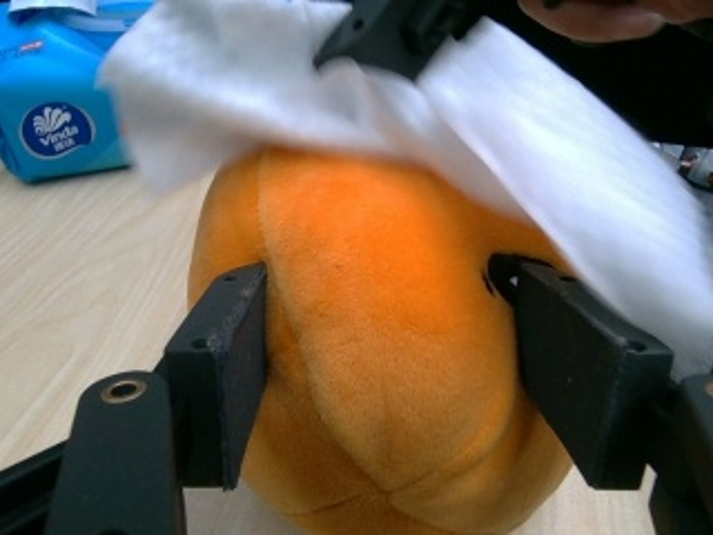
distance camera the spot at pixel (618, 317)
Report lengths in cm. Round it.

8

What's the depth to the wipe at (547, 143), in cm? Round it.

10

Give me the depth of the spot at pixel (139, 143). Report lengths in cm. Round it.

11

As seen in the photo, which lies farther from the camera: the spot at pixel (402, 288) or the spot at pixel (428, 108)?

spot at pixel (428, 108)

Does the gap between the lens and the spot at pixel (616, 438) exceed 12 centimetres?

no

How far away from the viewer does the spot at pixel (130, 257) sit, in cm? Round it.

23

